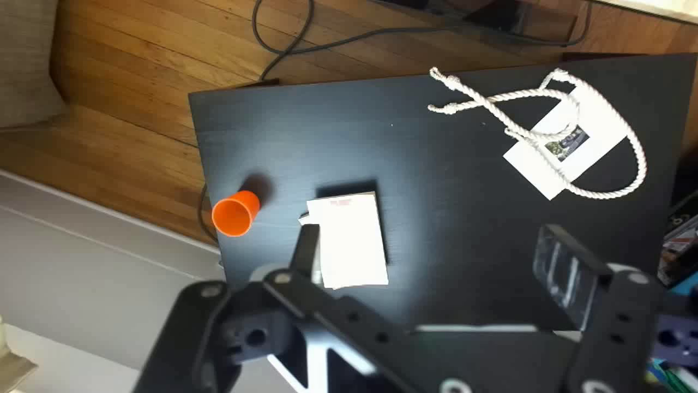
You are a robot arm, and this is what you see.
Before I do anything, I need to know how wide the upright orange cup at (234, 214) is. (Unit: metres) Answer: 0.099 m
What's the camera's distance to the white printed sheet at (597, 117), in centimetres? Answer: 70.6 cm
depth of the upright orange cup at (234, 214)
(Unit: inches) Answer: 32.3 in
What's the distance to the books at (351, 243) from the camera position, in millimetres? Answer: 828 mm
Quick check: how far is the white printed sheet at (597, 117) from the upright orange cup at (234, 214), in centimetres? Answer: 70.4 cm
